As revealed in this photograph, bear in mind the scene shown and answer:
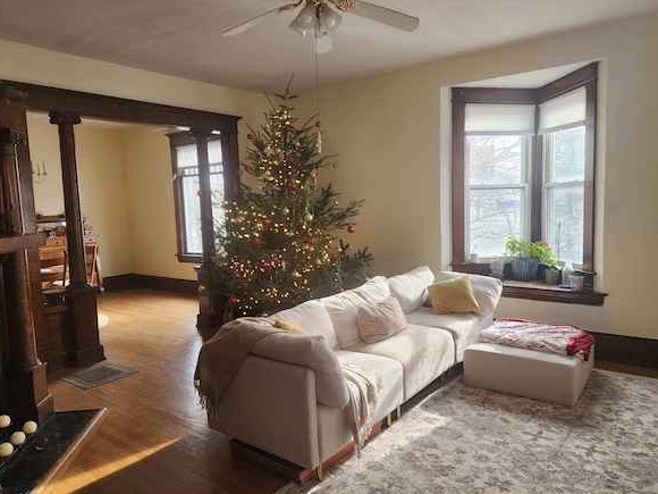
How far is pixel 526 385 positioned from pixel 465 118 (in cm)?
298

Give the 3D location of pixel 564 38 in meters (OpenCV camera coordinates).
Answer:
(2.11, -1.87, 4.39)

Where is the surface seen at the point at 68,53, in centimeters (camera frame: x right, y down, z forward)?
(-240, -178, 442)

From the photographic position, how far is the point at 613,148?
426 cm

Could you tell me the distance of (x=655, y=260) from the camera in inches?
163

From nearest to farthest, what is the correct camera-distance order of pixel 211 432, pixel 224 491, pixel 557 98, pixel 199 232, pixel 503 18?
1. pixel 224 491
2. pixel 211 432
3. pixel 503 18
4. pixel 557 98
5. pixel 199 232

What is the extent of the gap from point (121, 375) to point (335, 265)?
7.46 feet

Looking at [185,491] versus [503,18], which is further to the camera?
[503,18]

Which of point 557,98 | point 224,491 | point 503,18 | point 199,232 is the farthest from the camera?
point 199,232

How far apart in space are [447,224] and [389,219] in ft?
2.20

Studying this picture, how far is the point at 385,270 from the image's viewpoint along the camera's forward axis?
5.76m

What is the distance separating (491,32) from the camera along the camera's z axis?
4.26 m

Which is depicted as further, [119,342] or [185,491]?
[119,342]

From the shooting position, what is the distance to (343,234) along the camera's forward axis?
6.12 metres

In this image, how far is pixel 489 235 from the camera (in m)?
5.50

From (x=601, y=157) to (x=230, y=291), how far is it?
393 cm

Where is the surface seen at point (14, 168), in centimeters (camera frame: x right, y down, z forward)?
(-210, -52, 318)

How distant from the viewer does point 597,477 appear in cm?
257

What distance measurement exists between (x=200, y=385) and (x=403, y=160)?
3530mm

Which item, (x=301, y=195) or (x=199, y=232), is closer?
(x=301, y=195)

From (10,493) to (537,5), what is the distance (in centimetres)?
467

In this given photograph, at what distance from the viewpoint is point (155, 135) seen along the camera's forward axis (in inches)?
318

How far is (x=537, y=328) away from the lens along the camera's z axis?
13.2 ft
